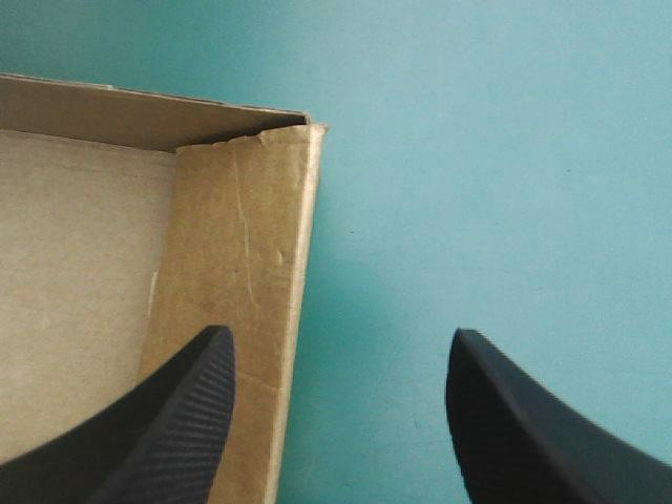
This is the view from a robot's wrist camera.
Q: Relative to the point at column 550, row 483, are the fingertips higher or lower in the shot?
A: Higher.
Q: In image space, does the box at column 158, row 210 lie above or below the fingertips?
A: Above.
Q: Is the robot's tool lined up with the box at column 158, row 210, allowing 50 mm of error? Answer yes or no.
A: No.
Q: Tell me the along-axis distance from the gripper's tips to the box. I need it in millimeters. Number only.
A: 150
